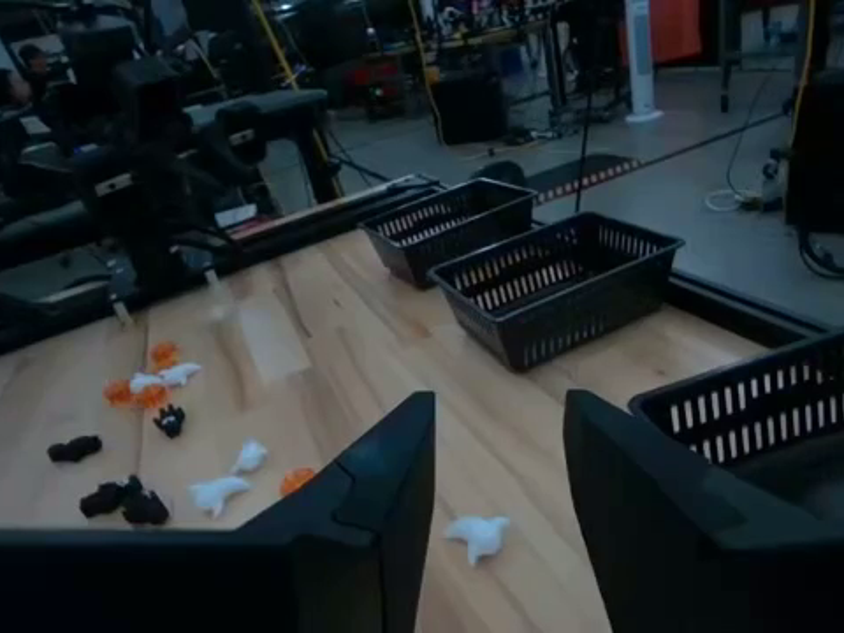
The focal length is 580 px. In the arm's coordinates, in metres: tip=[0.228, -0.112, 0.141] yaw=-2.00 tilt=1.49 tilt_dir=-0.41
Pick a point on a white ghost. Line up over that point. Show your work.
White ghost: at (477, 530)
Going straight down, the gripper lands: below the picture
Gap right in the picture ≈ -0.025 m
Gap up in the picture ≈ 0.118 m
Picture right, in the arm's axes = (cos(yaw), sin(yaw)) = (cos(-2.00), sin(-2.00)) = (-0.416, -0.909)
Picture up, in the arm's axes = (-sin(yaw), cos(yaw)) = (0.909, -0.416)
Move = gap right · picture right + gap up · picture up = -0.025 · (-0.416, -0.909) + 0.118 · (0.909, -0.416) = (0.118, -0.026) m
Target = tip + move = (0.228, -0.112) + (0.118, -0.026) = (0.346, -0.138) m
Length of the move = √(0.118² + (-0.026)²) = 0.121 m
Lined up to begin with (within 0.02 m)? 0.121 ≥ 0.02, so no
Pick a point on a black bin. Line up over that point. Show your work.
Black bin: at (535, 315)
Going straight down, the gripper lands: below the picture
Gap right in the picture ≈ 0.026 m
Gap up in the picture ≈ 0.239 m
Picture right, in the arm's axes = (cos(yaw), sin(yaw)) = (cos(-2.00), sin(-2.00)) = (-0.416, -0.909)
Picture up, in the arm's axes = (-sin(yaw), cos(yaw)) = (0.909, -0.416)
Move = gap right · picture right + gap up · picture up = 0.026 · (-0.416, -0.909) + 0.239 · (0.909, -0.416) = (0.206, -0.123) m
Target = tip + move = (0.228, -0.112) + (0.206, -0.123) = (0.434, -0.235) m
Length of the move = √(0.206² + (-0.123)²) = 0.240 m
Lined up to begin with (within 0.02 m)? 0.240 ≥ 0.02, so no
